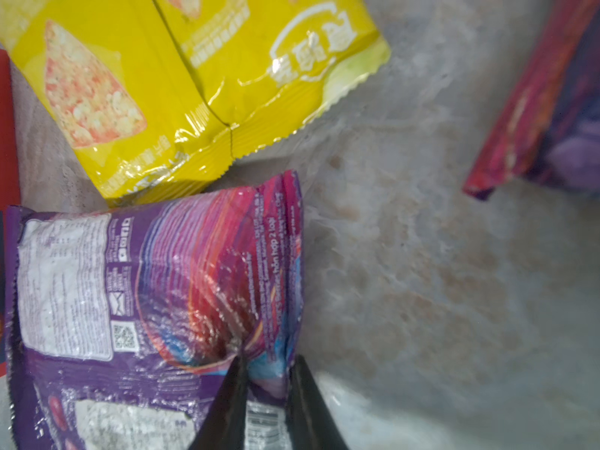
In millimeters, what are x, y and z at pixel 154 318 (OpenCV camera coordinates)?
(-54, 33, 88)

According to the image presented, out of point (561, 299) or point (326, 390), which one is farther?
point (326, 390)

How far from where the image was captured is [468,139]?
0.267ft

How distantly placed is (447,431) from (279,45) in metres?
0.129

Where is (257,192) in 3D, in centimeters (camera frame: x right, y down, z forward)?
(-1.5, -1.0, 8.5)

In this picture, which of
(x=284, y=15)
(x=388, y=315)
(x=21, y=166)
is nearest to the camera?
(x=284, y=15)

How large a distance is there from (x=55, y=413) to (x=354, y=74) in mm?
180

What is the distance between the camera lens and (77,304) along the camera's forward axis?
9.4cm

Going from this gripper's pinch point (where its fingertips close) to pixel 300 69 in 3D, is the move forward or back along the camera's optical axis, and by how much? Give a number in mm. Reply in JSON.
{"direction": "back", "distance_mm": 18}

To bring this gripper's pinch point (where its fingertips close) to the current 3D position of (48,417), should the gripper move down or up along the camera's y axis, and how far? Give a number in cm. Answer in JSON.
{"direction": "down", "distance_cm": 3.6}

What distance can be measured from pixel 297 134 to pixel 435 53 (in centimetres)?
4.7

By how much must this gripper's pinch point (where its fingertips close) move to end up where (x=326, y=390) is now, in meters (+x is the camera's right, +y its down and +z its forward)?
(0.023, 0.012, 0.010)

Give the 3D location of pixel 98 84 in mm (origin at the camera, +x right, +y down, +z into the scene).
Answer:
(-77, -51, 87)

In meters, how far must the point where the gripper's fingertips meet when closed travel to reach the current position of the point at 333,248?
0.049

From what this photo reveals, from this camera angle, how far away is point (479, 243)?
84 millimetres

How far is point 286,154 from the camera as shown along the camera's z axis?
0.097 meters

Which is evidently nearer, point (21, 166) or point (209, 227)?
point (209, 227)

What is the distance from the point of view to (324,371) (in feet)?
0.335

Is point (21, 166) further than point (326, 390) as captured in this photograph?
Yes

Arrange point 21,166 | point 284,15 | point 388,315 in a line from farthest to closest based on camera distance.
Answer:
1. point 21,166
2. point 388,315
3. point 284,15

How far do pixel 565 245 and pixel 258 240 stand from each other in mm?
86

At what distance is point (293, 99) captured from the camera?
3.13 inches

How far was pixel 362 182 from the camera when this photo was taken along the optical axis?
0.091m

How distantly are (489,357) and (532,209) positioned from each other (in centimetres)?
4.4

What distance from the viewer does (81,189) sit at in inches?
5.28

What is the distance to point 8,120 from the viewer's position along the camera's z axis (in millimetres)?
141

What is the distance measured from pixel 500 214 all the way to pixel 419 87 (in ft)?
0.140
